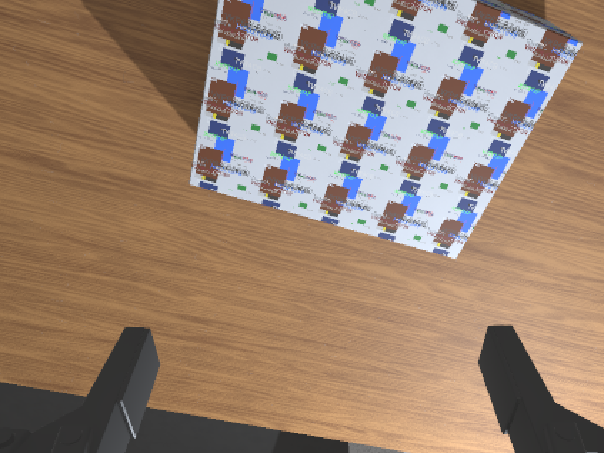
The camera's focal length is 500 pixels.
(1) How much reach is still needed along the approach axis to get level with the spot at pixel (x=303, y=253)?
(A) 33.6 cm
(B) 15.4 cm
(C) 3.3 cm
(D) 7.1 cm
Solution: A
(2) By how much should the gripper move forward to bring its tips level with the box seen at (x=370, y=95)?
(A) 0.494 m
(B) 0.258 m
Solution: B
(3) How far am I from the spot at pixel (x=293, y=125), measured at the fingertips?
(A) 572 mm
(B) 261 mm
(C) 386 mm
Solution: B
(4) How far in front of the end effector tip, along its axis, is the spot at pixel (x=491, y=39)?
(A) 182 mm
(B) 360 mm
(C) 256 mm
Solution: C
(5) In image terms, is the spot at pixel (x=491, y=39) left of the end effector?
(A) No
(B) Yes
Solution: A
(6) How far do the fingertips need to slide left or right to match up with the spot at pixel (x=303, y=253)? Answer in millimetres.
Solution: left by 18 mm
